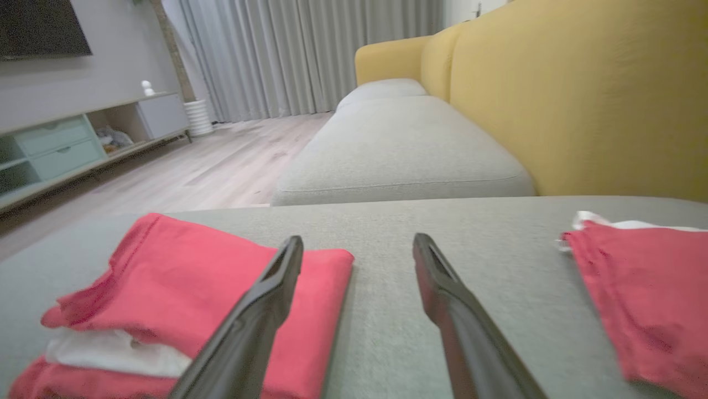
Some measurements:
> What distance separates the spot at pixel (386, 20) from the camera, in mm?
2993
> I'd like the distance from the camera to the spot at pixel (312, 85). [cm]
339.0
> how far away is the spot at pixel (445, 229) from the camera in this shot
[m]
0.299
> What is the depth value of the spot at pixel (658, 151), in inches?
15.6
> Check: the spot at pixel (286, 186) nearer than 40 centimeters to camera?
nope
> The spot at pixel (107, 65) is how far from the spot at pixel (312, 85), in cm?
200.3
